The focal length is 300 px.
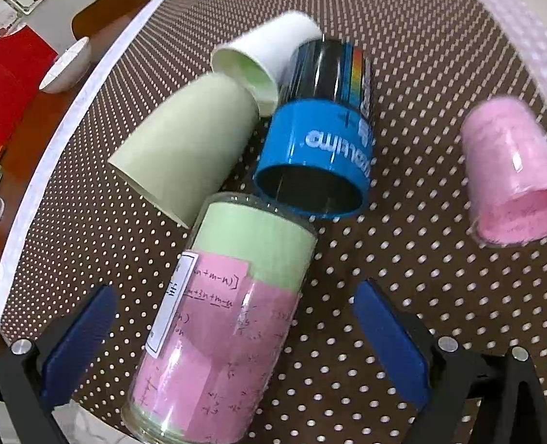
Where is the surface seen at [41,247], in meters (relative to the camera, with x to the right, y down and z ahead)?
(-0.286, 0.039, 0.292)

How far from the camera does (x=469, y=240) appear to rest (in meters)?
0.154

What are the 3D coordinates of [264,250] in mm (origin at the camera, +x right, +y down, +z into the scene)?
(-4, 13, 136)

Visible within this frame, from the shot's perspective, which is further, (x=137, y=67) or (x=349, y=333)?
(x=137, y=67)

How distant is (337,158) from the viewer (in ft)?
0.464

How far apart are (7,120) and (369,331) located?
39.39 inches

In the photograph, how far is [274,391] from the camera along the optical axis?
158mm

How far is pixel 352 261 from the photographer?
0.581ft

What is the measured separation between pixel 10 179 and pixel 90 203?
1.319ft

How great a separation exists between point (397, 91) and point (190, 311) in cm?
21.8

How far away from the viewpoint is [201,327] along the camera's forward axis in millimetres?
123

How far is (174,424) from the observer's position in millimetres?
107

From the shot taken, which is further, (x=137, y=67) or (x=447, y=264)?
(x=137, y=67)

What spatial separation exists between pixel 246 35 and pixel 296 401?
0.855ft

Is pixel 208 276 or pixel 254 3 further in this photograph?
pixel 254 3

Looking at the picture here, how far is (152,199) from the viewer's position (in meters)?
0.234

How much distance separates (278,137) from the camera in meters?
0.154
